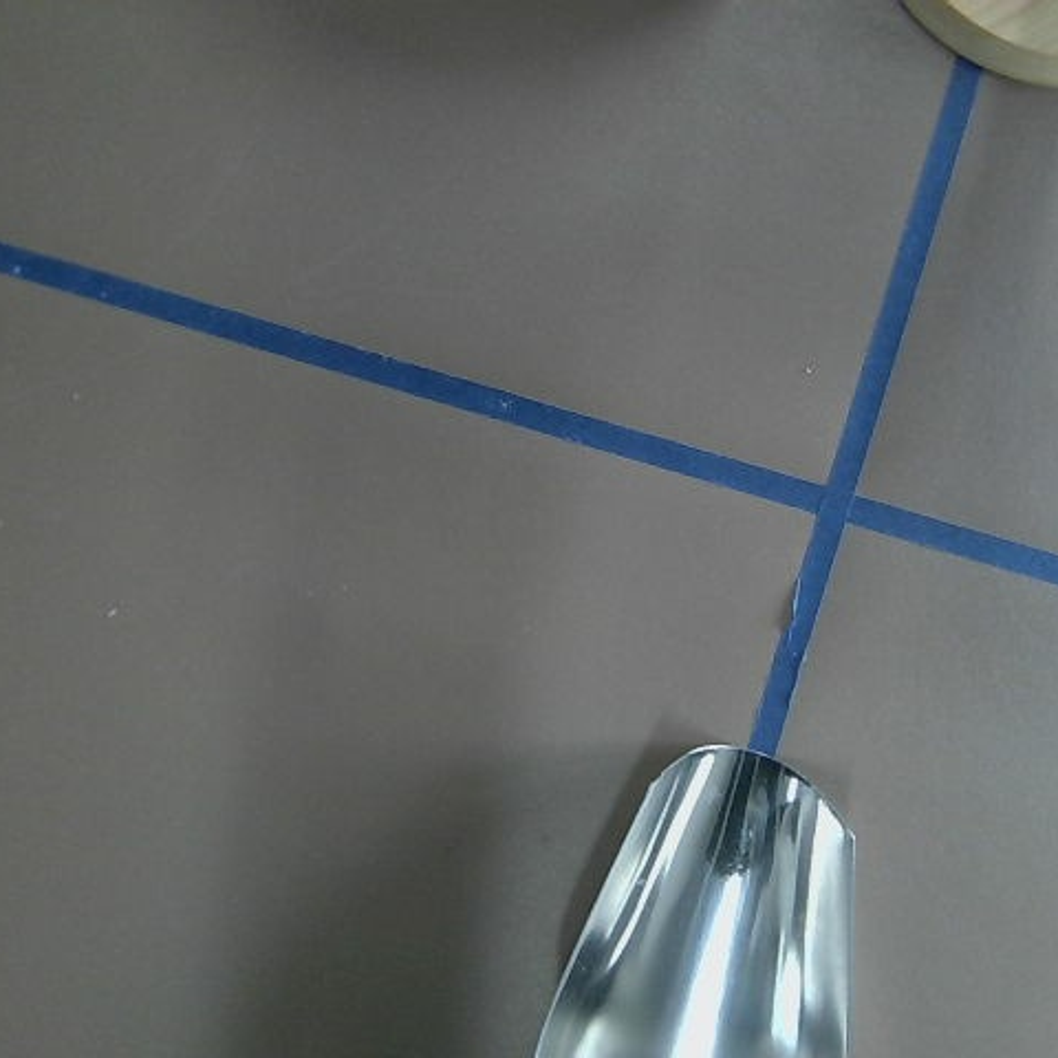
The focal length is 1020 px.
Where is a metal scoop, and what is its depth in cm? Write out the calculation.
Pixel: (715, 942)
Endpoints: (596, 902), (851, 902)
Apparent span = 851 - 596 = 255 px
Physical span: about 8.5 cm
Distance from the camera = focal length * physical span / apparent span = 1020 * 8.5 / 255 = 34.0 cm
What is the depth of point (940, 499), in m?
0.350
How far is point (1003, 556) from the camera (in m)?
0.350
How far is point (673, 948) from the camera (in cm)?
32.6
